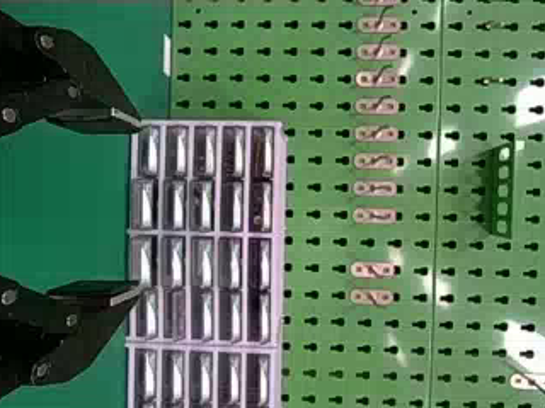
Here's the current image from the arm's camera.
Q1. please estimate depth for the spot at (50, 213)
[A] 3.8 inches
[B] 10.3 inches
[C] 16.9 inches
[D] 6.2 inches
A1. [C] 16.9 inches

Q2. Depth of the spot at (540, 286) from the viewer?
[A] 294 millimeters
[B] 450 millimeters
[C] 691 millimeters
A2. [C] 691 millimeters

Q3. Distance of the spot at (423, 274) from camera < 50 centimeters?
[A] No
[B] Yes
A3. [A] No

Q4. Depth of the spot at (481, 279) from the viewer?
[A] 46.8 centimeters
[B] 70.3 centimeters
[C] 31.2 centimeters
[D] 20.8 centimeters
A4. [B] 70.3 centimeters

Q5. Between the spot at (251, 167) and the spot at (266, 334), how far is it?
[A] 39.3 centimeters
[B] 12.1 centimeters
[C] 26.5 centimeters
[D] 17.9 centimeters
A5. [C] 26.5 centimeters

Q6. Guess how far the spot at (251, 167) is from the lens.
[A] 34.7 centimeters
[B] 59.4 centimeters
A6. [B] 59.4 centimeters

